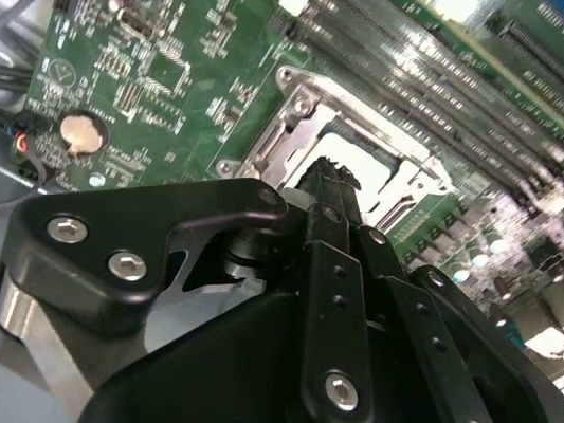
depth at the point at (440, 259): 23 centimeters
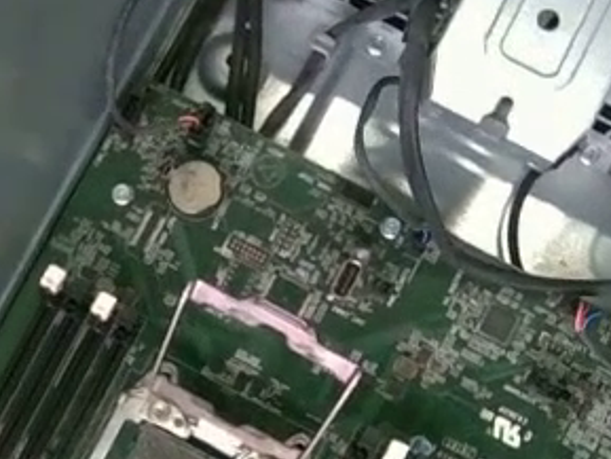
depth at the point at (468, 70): 24 centimeters
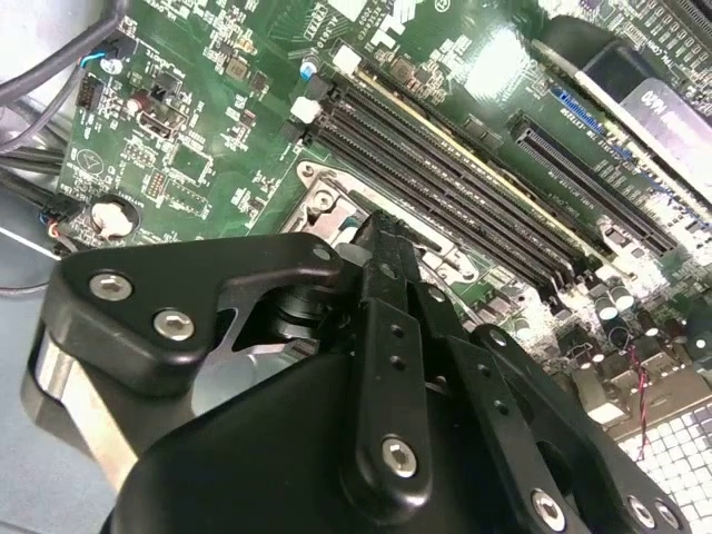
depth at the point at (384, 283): 11 centimeters
